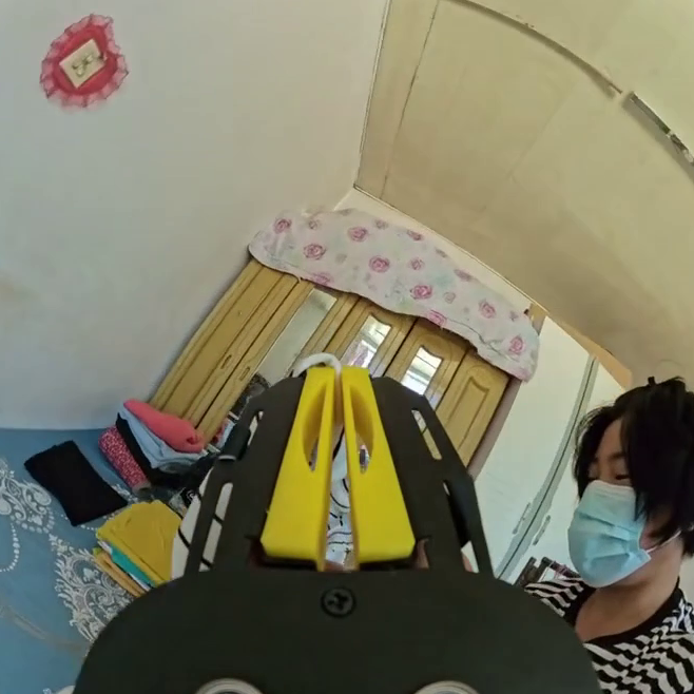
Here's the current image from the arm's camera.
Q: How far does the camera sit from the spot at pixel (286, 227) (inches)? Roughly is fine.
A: 83in
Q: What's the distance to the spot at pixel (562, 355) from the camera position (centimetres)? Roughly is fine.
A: 213cm
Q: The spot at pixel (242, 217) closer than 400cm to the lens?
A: yep
